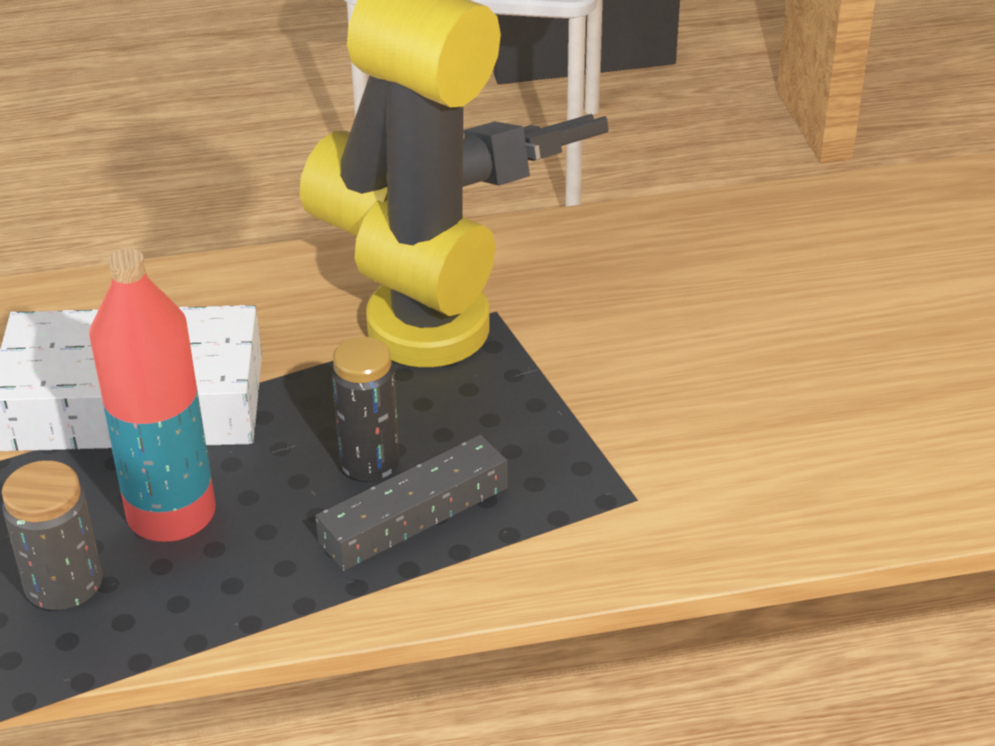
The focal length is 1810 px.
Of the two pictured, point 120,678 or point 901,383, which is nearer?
point 120,678

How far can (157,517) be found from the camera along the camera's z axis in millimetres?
1739

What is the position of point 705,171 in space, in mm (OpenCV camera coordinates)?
(395, -382, 3442)

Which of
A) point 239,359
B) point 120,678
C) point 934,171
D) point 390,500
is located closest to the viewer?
point 120,678

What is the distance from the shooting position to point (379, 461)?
179.9cm

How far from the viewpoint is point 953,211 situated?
7.091 feet

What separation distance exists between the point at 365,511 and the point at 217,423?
210 millimetres

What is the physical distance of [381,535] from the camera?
173.2cm

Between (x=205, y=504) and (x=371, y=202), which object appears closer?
(x=205, y=504)

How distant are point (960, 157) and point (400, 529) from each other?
93.4cm

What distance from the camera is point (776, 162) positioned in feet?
11.37

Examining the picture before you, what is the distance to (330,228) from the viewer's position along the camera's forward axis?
3317 millimetres

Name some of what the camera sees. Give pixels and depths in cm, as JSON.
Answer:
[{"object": "bottle", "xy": [152, 404], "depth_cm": 164.6}, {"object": "jar", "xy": [366, 409], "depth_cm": 175.0}]

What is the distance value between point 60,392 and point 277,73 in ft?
6.59

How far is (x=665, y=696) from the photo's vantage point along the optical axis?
2.49 m

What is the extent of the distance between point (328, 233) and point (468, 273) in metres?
1.43

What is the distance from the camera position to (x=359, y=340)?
69.23 inches

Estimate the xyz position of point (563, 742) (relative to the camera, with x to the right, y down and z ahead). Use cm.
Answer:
(8.8, 49.6, 243.0)
